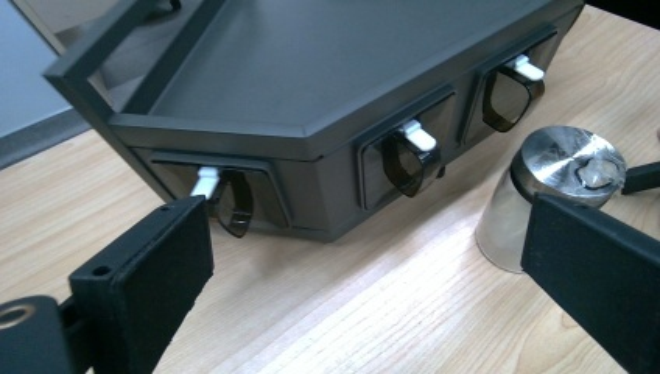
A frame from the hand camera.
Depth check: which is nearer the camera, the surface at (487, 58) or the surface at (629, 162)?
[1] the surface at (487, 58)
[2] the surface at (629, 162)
[1]
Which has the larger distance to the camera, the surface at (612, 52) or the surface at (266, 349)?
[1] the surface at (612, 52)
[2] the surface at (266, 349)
[1]
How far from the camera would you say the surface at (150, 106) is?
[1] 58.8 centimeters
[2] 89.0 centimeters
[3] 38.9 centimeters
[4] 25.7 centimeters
[4]
